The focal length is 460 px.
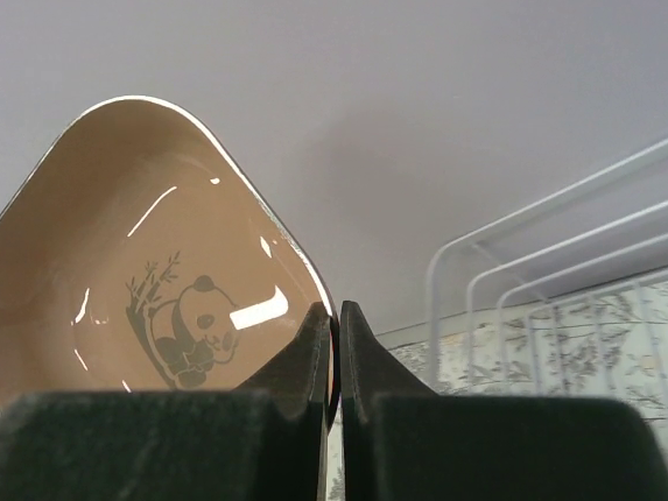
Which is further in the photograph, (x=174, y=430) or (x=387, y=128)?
(x=387, y=128)

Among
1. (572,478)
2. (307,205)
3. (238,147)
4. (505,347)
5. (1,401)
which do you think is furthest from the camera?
(505,347)

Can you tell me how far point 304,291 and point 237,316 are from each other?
3.4cm

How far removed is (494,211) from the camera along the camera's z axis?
28.4cm

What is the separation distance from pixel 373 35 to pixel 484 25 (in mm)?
43

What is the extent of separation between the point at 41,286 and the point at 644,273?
13.73 inches

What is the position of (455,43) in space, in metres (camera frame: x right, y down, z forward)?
(0.049, -0.084, 0.185)

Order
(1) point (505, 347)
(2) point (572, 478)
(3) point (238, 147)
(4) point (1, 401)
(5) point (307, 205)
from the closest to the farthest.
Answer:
(2) point (572, 478), (4) point (1, 401), (3) point (238, 147), (5) point (307, 205), (1) point (505, 347)

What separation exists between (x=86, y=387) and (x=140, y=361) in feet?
0.085

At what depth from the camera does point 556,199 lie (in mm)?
265

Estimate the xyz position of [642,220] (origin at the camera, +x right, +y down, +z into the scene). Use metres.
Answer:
(0.182, -0.018, 0.265)

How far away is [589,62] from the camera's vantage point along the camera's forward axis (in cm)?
18.5

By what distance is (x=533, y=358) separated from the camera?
1.120 feet

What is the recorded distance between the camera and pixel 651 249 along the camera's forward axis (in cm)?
28.3

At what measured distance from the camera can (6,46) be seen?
210mm

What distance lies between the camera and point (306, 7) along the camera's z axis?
17.8cm

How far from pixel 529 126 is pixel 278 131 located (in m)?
0.126

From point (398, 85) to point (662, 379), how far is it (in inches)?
9.33

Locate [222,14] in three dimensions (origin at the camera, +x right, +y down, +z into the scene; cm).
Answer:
(-4.5, -9.5, 18.4)

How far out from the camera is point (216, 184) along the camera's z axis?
0.186m

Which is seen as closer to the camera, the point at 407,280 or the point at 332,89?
the point at 332,89

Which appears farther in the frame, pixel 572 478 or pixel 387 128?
pixel 387 128

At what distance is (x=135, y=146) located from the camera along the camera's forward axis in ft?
0.589
